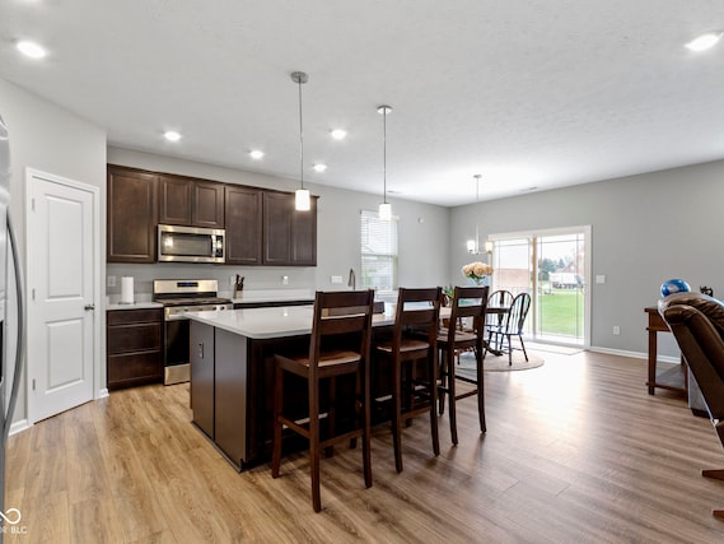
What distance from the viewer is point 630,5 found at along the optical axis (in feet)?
6.72

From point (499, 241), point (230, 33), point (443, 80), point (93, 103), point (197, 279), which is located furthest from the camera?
point (499, 241)

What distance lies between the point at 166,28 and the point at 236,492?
2.73 meters

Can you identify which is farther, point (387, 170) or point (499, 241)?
point (499, 241)

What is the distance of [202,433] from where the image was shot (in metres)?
2.97

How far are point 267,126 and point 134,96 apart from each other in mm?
1134

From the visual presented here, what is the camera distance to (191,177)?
4.78m

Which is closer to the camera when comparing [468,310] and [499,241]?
[468,310]

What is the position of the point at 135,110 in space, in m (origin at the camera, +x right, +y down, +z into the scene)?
(-2.03, -1.45, 3.55)

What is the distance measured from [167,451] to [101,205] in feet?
8.51

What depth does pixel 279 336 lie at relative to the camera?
7.64ft

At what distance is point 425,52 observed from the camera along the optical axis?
256 centimetres

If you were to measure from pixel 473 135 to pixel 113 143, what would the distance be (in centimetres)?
398

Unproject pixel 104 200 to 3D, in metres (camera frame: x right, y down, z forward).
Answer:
(-2.59, -0.72, 4.01)

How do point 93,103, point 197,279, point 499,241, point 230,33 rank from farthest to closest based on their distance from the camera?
point 499,241 > point 197,279 > point 93,103 > point 230,33

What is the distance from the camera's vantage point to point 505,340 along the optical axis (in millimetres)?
6764

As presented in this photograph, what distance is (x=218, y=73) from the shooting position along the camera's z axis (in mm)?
2882

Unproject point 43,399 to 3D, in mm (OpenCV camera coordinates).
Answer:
(-2657, 1065, 3340)

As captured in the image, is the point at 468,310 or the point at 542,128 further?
the point at 542,128

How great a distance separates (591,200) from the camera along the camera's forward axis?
6.04 metres

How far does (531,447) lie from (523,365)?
259 cm

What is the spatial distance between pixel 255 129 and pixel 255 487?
10.6 ft

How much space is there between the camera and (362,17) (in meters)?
2.21
